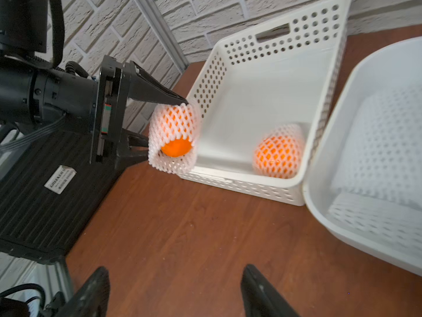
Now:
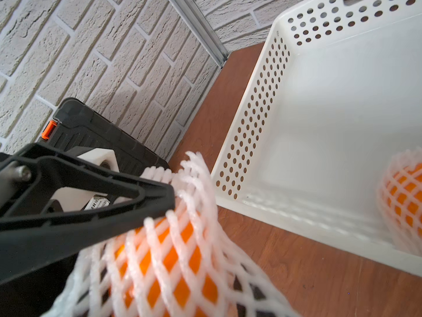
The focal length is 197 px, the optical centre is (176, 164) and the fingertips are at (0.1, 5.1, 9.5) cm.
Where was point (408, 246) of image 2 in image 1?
[260, 173]
